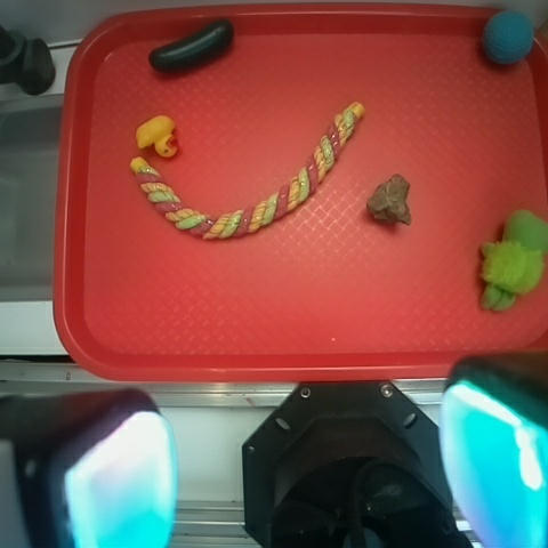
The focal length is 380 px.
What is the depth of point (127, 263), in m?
0.281
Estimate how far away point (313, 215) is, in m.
0.287
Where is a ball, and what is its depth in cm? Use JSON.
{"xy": [508, 35], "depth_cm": 26.4}
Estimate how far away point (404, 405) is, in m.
0.267
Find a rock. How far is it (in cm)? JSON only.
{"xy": [392, 199], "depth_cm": 26.9}
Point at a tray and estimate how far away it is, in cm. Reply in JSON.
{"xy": [305, 332], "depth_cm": 28.0}
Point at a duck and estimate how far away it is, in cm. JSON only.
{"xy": [158, 136], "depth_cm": 27.6}
